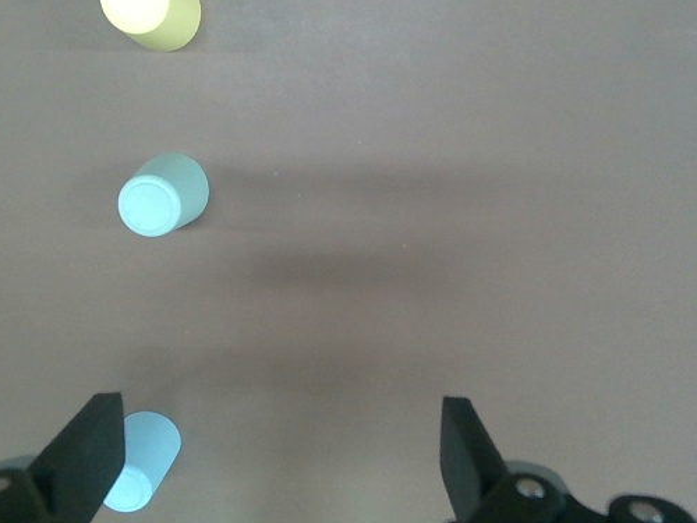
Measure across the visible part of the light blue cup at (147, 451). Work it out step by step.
Physical size ≈ 11.0 cm
Edge pixels: (132, 513), (157, 413)
Apparent size = sqrt((157 - 132)^2 + (513 - 413)^2) = 103 px
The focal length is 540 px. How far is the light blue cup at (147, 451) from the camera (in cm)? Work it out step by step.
Depth = focal length * physical size / apparent size = 540 * 11.0 / 103 = 57.7 cm
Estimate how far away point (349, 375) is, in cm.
60.7
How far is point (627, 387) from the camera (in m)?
0.614
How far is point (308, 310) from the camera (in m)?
0.588
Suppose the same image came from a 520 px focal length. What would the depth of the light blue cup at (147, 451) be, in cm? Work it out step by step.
Depth = focal length * physical size / apparent size = 520 * 11.0 / 103 = 55.5 cm
